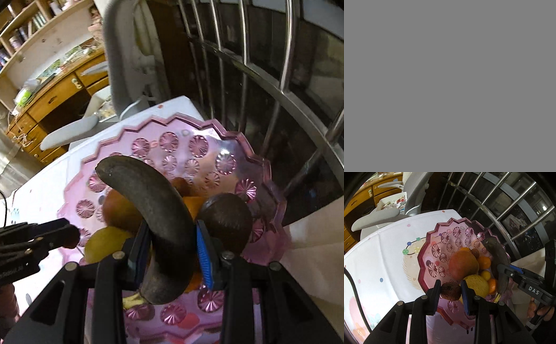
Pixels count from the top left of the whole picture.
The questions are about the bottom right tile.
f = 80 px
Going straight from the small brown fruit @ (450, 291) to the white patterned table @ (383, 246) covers 21.4cm.
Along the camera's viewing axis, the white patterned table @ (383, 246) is 17.0cm out.
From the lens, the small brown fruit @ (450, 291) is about 10.3cm away.
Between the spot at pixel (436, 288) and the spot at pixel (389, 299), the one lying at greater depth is the spot at pixel (389, 299).
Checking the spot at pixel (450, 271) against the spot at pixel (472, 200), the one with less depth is the spot at pixel (450, 271).
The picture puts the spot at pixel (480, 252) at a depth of 24.9cm.
